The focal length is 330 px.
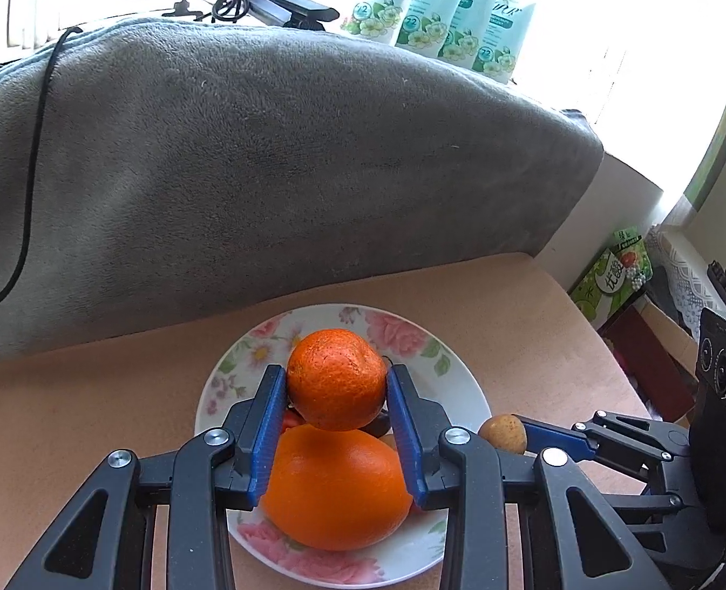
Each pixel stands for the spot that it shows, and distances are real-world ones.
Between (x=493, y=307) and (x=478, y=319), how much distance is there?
0.095 ft

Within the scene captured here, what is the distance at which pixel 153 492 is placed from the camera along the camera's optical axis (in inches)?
2.30

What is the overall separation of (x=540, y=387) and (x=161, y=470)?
298mm

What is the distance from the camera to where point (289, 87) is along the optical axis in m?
0.125

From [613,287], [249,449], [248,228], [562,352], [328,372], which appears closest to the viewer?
[249,449]

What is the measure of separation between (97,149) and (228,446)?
0.134 metres

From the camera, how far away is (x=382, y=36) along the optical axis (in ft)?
0.914

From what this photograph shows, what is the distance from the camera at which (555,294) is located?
0.364 meters

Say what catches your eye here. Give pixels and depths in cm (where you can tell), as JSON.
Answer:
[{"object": "grey blanket-covered backrest", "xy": [236, 162], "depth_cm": 13.3}, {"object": "mandarin", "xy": [336, 378], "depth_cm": 10.9}, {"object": "green box", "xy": [611, 276], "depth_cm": 59.0}, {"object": "black cable", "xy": [30, 189]}, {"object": "large orange", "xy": [338, 486], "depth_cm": 12.1}, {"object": "plate", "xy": [457, 378], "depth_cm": 21.9}]

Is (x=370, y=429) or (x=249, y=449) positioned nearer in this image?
(x=249, y=449)

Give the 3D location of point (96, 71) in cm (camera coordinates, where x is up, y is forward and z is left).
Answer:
(9.4, 8.0, 11.0)

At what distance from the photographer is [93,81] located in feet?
0.268

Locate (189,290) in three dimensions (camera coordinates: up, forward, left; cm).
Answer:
(0.2, 16.8, 9.7)

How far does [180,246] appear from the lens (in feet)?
0.471

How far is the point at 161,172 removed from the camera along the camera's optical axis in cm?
11.7

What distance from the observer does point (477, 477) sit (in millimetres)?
64

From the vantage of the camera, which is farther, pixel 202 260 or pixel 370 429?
pixel 370 429

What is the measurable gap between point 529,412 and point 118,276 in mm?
307
